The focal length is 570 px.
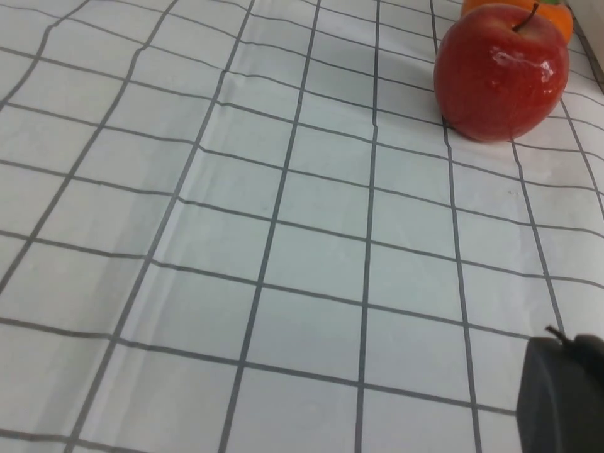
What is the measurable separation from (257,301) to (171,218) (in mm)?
56

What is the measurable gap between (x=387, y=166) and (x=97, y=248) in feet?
0.517

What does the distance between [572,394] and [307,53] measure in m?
0.326

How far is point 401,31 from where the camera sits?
0.435 m

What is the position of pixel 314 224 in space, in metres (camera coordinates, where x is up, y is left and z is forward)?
(0.001, -0.006, 0.273)

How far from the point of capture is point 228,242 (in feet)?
0.832

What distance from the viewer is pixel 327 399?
0.211 m

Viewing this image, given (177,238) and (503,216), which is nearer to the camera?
(177,238)

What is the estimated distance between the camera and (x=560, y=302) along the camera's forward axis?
0.889 feet

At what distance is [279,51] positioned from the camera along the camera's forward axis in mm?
374

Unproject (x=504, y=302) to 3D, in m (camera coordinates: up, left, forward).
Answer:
(-0.036, -0.096, 0.263)

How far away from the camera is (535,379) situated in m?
0.104

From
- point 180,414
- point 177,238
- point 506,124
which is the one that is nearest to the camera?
point 180,414

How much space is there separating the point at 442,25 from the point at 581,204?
20.6 cm

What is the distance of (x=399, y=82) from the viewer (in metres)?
0.384

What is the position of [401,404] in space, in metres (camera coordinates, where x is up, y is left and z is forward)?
(-0.069, -0.038, 0.216)

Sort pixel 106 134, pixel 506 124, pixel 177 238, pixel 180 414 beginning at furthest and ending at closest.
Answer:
pixel 506 124 > pixel 106 134 > pixel 177 238 > pixel 180 414

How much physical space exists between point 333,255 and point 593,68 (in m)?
0.343

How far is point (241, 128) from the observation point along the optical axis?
0.311 m

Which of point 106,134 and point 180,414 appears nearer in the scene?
point 180,414

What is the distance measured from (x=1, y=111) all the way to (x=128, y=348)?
0.145 metres

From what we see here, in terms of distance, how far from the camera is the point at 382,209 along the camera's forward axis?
0.290 metres

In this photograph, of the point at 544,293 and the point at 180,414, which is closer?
the point at 180,414
